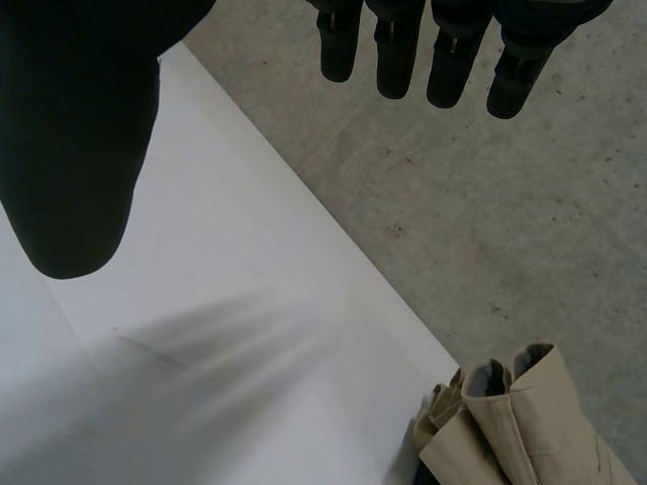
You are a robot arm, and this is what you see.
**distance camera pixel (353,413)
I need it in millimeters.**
The depth is 345 mm.

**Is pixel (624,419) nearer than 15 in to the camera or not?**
no

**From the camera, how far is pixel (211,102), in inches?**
Its depth is about 27 in.

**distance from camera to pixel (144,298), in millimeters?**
Roughly 269 mm from the viewpoint.

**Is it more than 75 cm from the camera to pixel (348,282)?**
no

